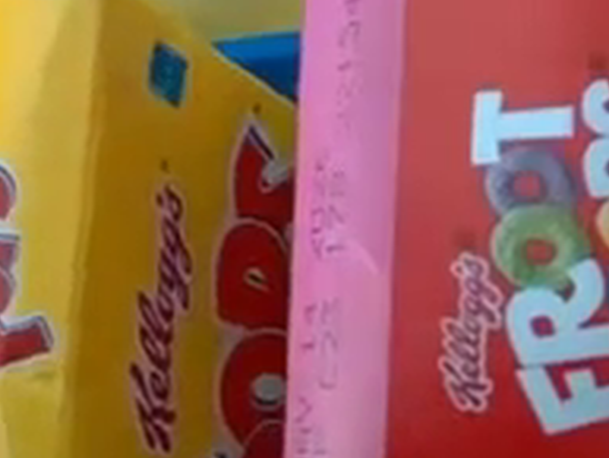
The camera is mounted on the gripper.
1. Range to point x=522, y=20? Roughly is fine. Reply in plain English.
Point x=522, y=20 appears at a camera distance of 86 millimetres.
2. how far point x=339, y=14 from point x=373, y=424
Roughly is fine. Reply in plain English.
Point x=339, y=14 and point x=373, y=424 are 37 millimetres apart.
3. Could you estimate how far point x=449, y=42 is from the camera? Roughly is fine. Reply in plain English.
The estimated depth of point x=449, y=42 from the camera is 88 millimetres.
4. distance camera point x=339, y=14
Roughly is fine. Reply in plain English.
The depth of point x=339, y=14 is 93 millimetres.
